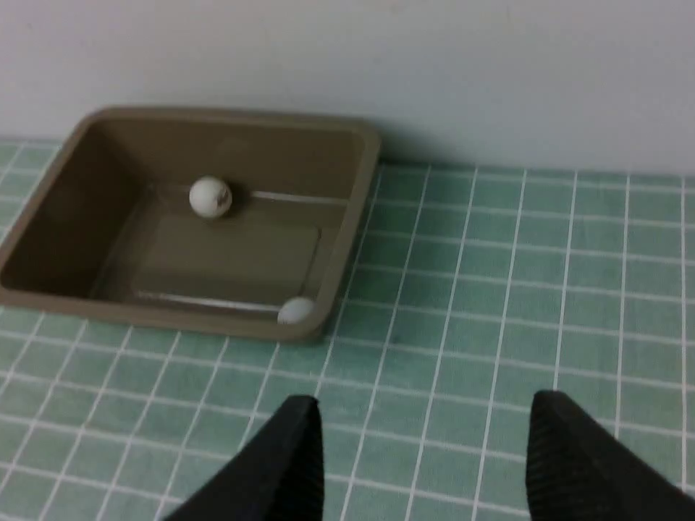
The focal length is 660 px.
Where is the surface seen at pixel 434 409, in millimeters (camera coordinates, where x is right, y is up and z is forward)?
(70, -121, 525)

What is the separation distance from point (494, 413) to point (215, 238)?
32.8 centimetres

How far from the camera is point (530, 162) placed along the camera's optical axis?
0.633 metres

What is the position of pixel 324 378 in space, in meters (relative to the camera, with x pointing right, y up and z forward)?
(-0.019, -0.100, 0.561)

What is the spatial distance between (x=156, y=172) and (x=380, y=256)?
0.265m

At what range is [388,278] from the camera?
1.977 feet

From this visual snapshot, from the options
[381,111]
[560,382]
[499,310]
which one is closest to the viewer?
[560,382]

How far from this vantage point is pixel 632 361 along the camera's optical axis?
511mm

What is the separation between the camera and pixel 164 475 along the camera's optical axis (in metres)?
0.545

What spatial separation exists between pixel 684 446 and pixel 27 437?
0.541 meters

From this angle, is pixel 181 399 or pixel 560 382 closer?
pixel 560 382

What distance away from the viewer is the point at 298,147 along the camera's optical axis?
0.627 metres

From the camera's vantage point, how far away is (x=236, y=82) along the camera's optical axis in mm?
634

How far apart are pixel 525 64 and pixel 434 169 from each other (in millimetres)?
159

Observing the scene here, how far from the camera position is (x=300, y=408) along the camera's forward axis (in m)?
0.108

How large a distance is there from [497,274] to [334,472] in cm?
22.1

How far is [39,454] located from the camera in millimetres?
582

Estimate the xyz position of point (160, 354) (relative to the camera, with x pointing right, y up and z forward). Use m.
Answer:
(-0.168, -0.085, 0.610)

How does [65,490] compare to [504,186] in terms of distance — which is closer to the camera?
[65,490]

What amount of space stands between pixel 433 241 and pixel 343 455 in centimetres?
21.4

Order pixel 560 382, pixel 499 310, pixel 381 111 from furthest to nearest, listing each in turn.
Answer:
pixel 381 111 > pixel 499 310 > pixel 560 382

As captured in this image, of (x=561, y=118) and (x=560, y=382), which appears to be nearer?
(x=560, y=382)

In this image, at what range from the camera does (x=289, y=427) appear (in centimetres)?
10.1
